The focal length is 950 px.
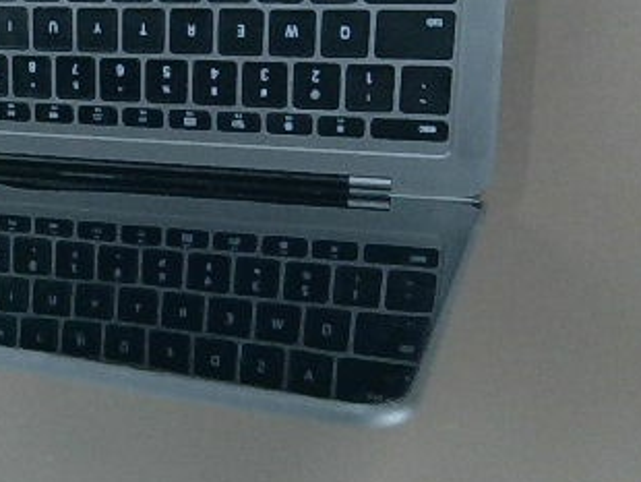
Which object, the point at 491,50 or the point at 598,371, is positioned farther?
the point at 598,371

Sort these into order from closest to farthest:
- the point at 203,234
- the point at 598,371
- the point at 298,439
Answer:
the point at 203,234
the point at 598,371
the point at 298,439

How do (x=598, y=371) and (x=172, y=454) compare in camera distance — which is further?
(x=172, y=454)

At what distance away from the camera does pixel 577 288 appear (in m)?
0.343

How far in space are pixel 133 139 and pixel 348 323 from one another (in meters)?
0.199

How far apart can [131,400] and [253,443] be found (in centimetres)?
5.4

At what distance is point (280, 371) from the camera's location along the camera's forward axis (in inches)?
6.03

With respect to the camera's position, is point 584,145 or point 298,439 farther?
point 298,439

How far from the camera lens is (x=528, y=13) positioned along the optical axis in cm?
32.9

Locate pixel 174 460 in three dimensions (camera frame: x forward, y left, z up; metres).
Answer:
(0.390, 0.060, -0.090)

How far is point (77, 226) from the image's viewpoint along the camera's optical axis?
0.274 m

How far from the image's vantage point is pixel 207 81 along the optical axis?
348 millimetres

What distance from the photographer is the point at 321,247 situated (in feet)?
0.868

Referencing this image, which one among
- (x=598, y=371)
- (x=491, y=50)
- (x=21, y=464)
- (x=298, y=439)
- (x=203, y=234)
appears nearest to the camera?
(x=203, y=234)

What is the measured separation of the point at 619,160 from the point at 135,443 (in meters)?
0.217

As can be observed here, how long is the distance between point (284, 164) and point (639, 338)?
0.445 feet

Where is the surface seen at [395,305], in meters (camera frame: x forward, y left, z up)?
(0.200, -0.015, -0.013)

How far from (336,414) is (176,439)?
0.863ft

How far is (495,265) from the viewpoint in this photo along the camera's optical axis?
0.347 metres

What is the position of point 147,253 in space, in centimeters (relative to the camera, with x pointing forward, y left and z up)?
(24.2, 4.4, -0.3)

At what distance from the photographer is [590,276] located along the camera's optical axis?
0.341m

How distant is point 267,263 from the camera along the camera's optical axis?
238mm

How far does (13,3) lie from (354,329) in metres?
0.245
